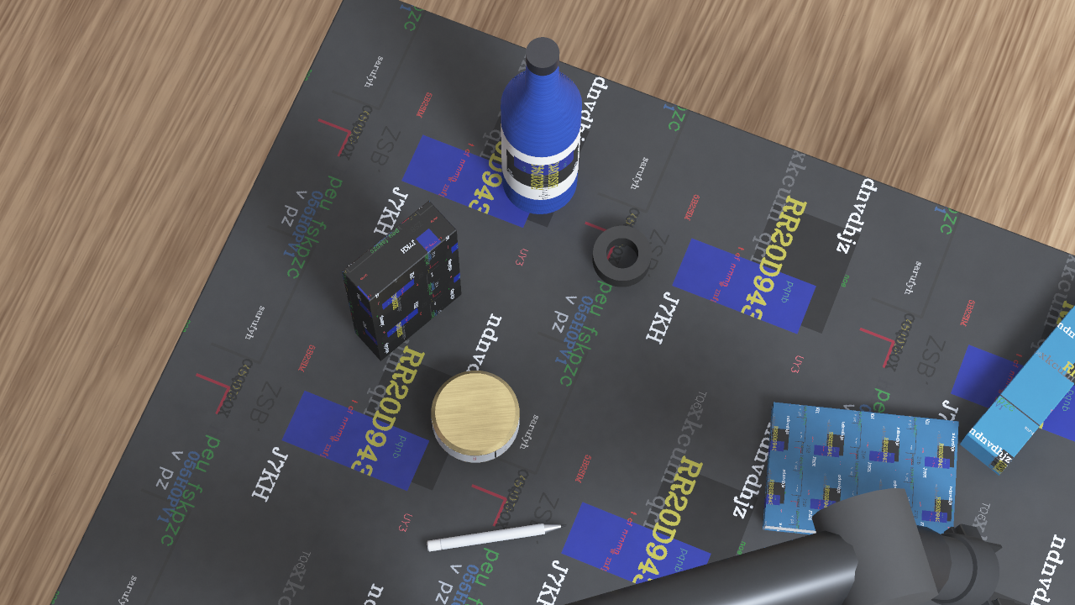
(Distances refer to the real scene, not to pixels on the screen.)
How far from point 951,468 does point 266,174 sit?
739mm

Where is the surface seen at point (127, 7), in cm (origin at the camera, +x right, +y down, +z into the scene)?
(-57.4, -41.2, 320.3)

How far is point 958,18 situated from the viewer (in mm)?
3208

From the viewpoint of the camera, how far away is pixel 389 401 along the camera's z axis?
2232mm

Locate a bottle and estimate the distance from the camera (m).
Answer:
[540, 132], 2.110 m

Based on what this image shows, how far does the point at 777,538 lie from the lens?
2192 millimetres

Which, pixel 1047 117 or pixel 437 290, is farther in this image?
pixel 1047 117

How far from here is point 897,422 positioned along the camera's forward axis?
2210mm

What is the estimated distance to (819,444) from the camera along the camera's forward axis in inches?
86.70

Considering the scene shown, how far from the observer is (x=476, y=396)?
2.198 meters

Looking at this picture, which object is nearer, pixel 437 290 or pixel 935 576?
pixel 935 576

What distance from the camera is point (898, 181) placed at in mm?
3128

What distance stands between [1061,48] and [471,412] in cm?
135.9

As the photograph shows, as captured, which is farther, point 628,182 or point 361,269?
point 628,182

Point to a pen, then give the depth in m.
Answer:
(491, 536), 2.179 m

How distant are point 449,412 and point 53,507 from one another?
966 millimetres

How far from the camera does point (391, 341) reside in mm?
2220

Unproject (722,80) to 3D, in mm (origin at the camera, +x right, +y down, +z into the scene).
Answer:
(257, -308, 3175)

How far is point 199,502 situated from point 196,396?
0.351 feet
